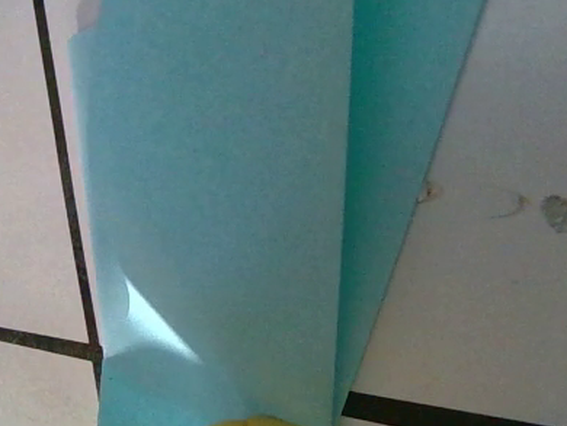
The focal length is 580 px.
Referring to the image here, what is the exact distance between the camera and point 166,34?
90mm

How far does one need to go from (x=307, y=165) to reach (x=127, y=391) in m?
0.064

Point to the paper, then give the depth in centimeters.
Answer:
[223,146], 8.6 centimeters

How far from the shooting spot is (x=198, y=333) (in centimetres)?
9.5

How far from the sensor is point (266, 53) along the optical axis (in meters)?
0.079

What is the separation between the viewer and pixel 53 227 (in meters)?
0.122

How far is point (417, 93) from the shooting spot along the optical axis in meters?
0.069

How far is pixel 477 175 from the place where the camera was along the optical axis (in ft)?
0.217

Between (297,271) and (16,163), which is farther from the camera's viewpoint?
(16,163)

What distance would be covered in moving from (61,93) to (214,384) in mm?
64

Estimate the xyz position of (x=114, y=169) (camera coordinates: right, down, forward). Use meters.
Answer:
(-0.031, -0.008, 0.103)

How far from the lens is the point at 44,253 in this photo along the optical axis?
125 mm

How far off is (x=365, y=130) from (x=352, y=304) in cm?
2.3

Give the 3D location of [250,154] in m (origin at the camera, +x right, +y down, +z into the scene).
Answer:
(-0.005, -0.008, 0.083)

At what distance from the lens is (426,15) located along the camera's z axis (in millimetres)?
67

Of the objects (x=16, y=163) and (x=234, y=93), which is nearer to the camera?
(x=234, y=93)

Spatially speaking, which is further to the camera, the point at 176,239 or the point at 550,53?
the point at 176,239

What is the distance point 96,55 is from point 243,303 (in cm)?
5.2
